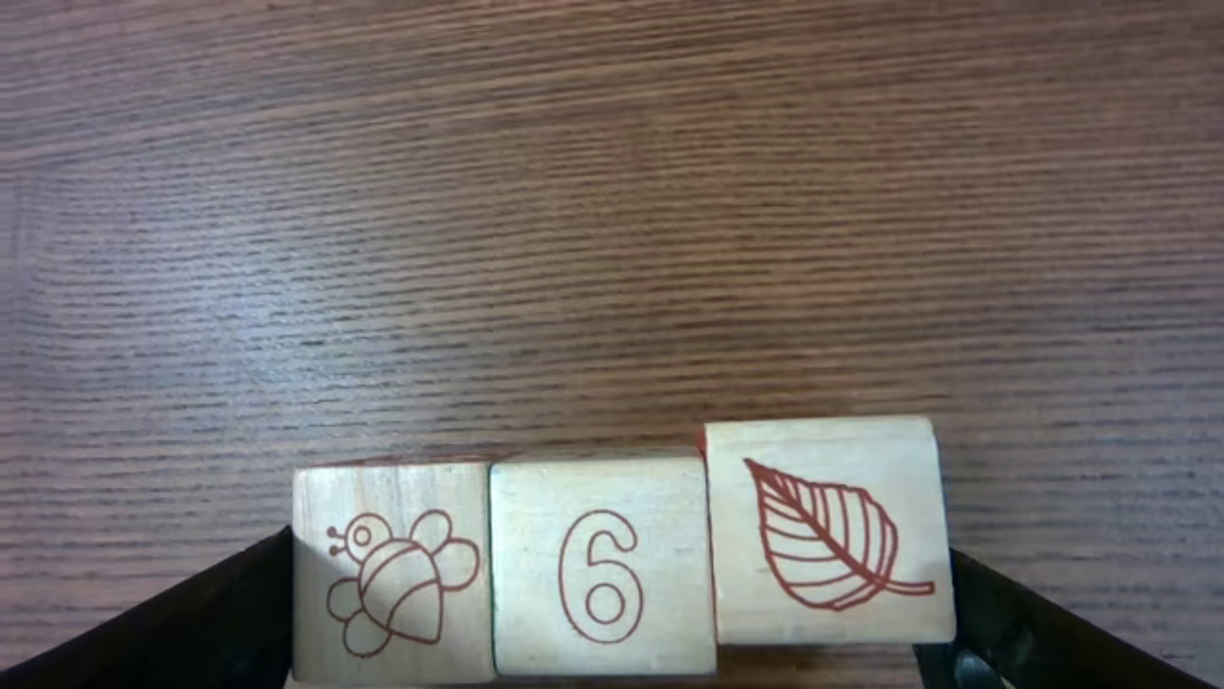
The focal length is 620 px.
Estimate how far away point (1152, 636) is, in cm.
10.5
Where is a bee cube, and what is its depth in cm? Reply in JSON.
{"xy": [393, 605], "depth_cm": 8.2}
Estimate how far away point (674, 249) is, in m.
0.120
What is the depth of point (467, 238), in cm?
12.4
